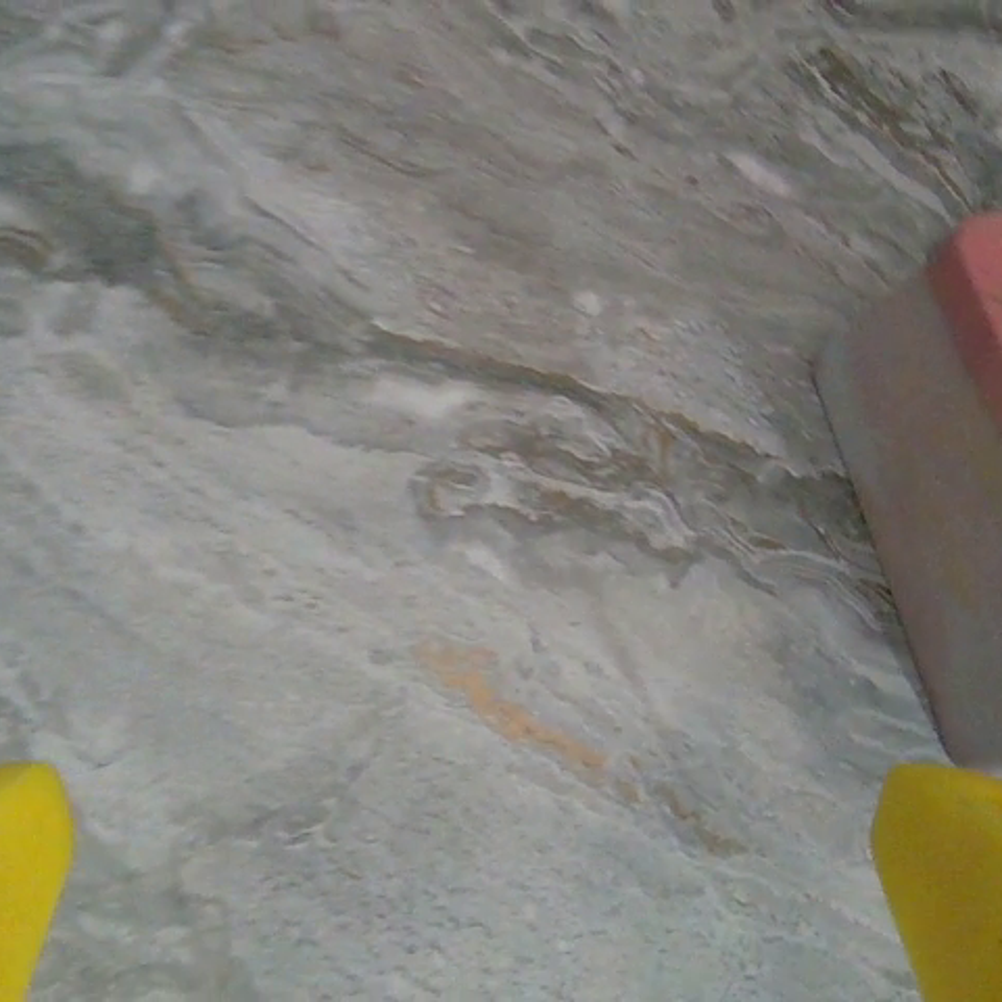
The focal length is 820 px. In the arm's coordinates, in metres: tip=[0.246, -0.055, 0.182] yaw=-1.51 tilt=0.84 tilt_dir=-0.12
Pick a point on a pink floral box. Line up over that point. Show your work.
Pink floral box: at (971, 395)
Going straight down, the gripper lands at: (366, 820)
Error right in the picture ≈ 0.181 m
Error up in the picture ≈ 0.124 m
Picture right, in the arm's axes = (cos(yaw), sin(yaw)) = (cos(-1.51), sin(-1.51)) = (0.061, -0.998)
Picture up, in the arm's axes = (-sin(yaw), cos(yaw)) = (0.998, 0.061)
Move = error right × picture right + error up × picture up = 0.181 × (0.061, -0.998) + 0.124 × (0.998, 0.061) = (0.135, -0.173) m
Target = tip + move = (0.246, -0.055) + (0.135, -0.173) = (0.381, -0.228) m
Distance to move = √(0.135² + (-0.173)²) = 0.219 m
Lined up already (within 0.02 m)? 0.219 ≥ 0.02, so no
